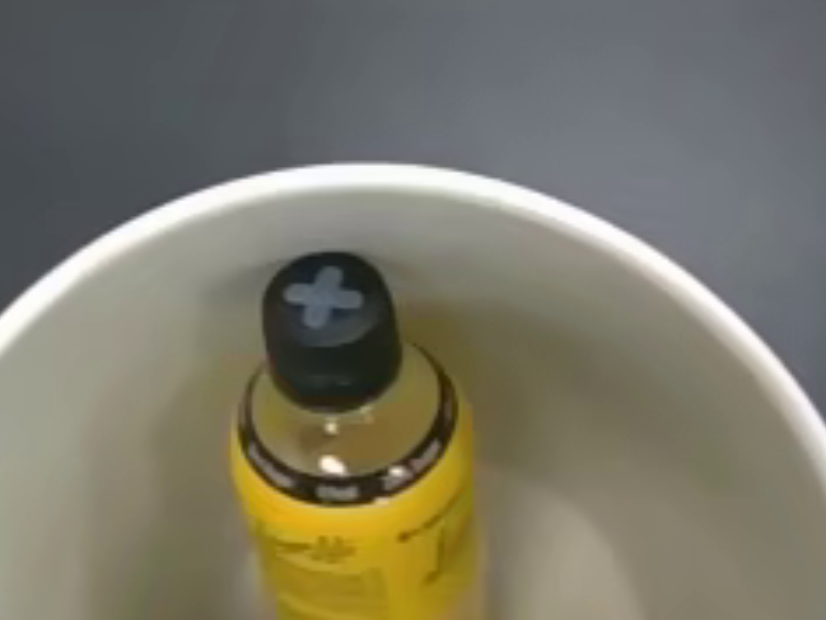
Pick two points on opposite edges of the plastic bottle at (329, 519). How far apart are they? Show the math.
Real span ≈ 5.7 cm
Endpoints: (246, 528), (473, 504)
Span in pixels = √((473 - 246)² + (528 - 504)²) = 228 px
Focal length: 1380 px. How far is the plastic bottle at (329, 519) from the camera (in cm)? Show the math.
Distance from the camera = focal length × real span / span in pixels = 1380 × 5.7 / 228 = 34.5 cm
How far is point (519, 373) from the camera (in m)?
0.377
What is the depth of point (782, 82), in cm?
124.5
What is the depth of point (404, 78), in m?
1.305
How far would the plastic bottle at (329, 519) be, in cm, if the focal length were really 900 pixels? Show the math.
Distance from the camera = focal length × real span / span in pixels = 900 × 5.7 / 228 = 22.5 cm
